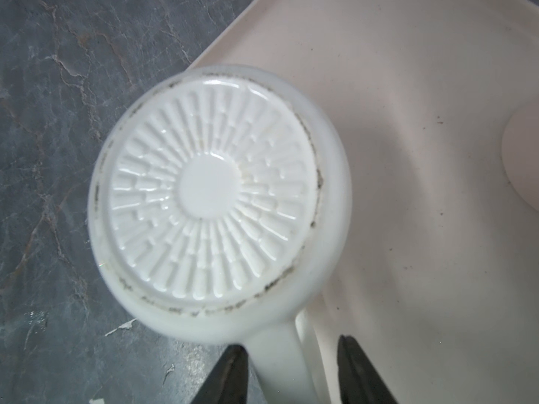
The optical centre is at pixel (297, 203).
<question>What are the camera-frame x, y, z coordinates of the white mug, in centimetres? The axes are x right, y down, z forward.</question>
<answer>(-2.3, -0.2, 8.0)</answer>
